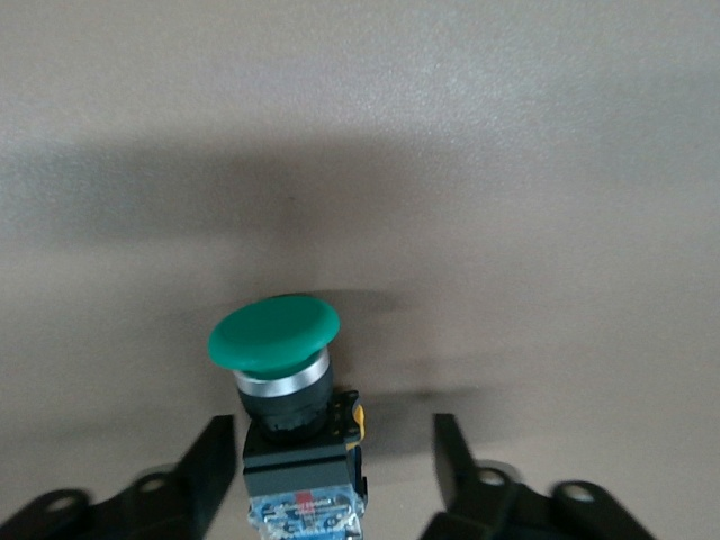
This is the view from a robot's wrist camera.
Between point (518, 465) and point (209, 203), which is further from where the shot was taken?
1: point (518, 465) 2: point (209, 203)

1: point (518, 465)

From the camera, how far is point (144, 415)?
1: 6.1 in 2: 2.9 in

1: 6.1 in

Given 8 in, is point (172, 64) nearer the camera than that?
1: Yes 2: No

1: Yes

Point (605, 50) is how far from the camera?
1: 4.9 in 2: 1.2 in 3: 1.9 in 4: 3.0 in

1: 4.9 in

